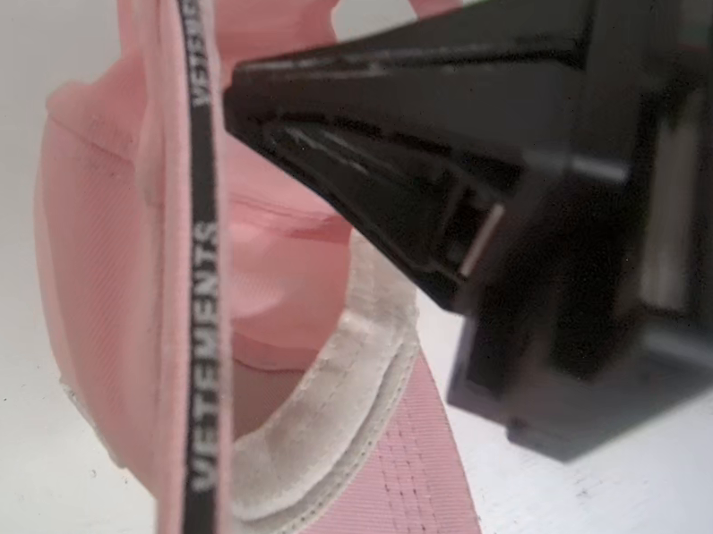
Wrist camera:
Determine whether the point at x=388, y=166 is positioned at a distance of less than 350 mm from the camera.
Options: No | Yes
Yes
What depth would a depth sensor at the camera report for the point at x=369, y=138?
Options: 389 mm | 196 mm | 139 mm | 276 mm
139 mm
In terms of depth, which comes first from the camera: the point at x=36, y=397 or the point at x=707, y=518?
Options: the point at x=36, y=397 | the point at x=707, y=518
the point at x=36, y=397
